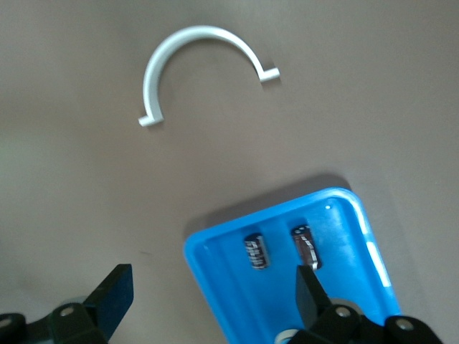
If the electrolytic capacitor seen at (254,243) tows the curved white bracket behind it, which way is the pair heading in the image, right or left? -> Right
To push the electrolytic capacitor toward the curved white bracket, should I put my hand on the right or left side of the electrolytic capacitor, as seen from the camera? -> Right
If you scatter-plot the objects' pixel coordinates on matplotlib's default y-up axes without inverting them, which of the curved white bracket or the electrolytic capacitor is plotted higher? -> The electrolytic capacitor
